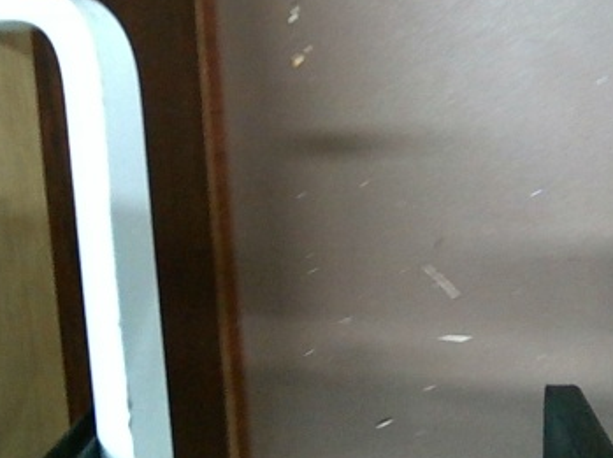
Depth of the white handle from the viewer?
Options: 11.7 centimetres | 29.6 centimetres | 18.6 centimetres
-> 11.7 centimetres
teleop check: sideways distance from claw to the white handle?
Options: right 4.2 centimetres | left 4.2 centimetres
-> left 4.2 centimetres
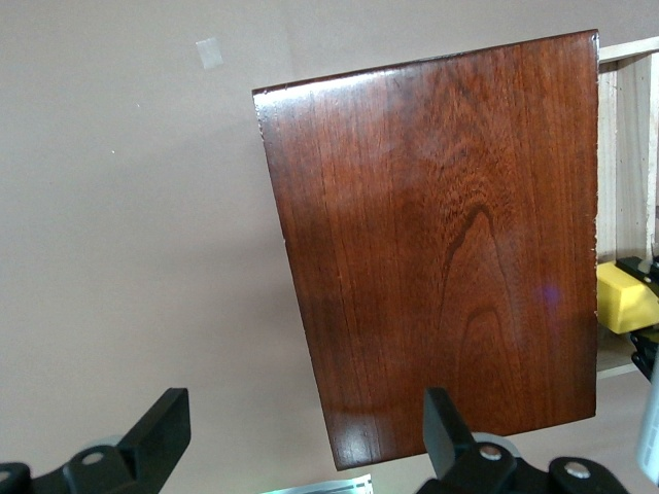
Depth of the yellow block from the viewer?
Options: 17.1 centimetres | 37.5 centimetres | 82.1 centimetres
-> 37.5 centimetres
teleop check: sideways distance from claw to the yellow block?
Options: right 29.0 centimetres | left 29.0 centimetres
-> right 29.0 centimetres
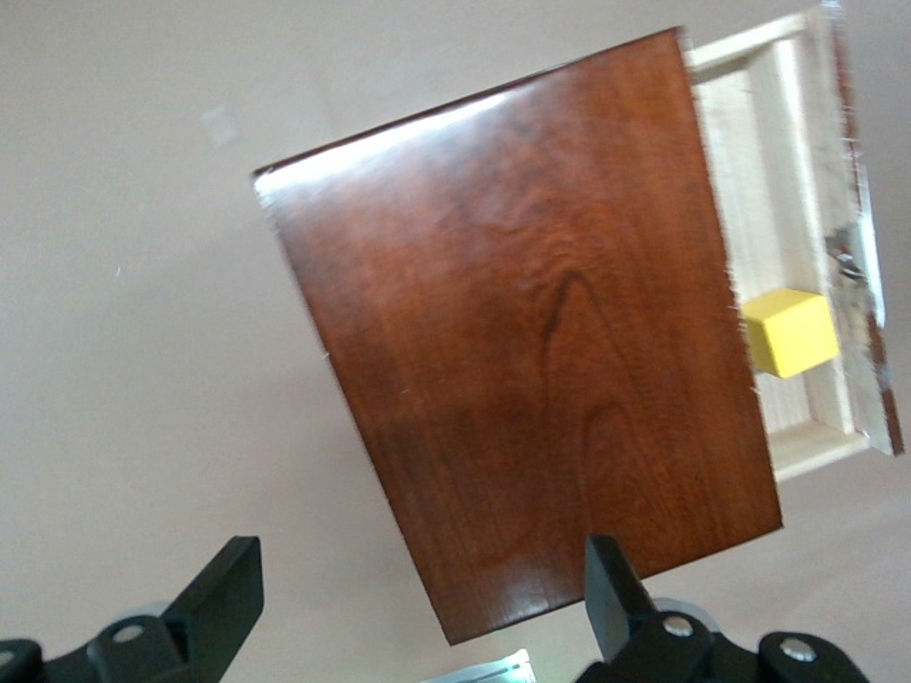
Depth of the yellow block from the viewer?
Options: 92.2 centimetres | 61.3 centimetres | 138.8 centimetres | 40.7 centimetres
-> 40.7 centimetres
teleop check: sideways distance from claw to the yellow block?
Options: left 25.7 centimetres | right 25.7 centimetres
-> right 25.7 centimetres
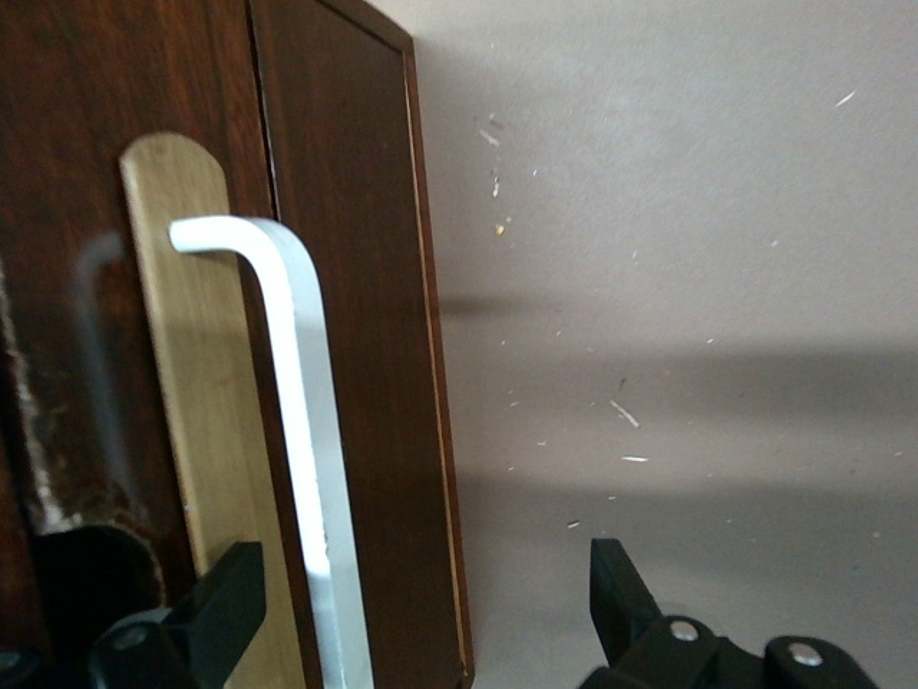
Depth of the white handle from the viewer?
Options: 12.5 centimetres | 23.2 centimetres | 6.8 centimetres | 42.8 centimetres
-> 12.5 centimetres
teleop check: sideways distance from claw to the white handle?
Options: right 3.1 centimetres | left 3.1 centimetres
-> left 3.1 centimetres
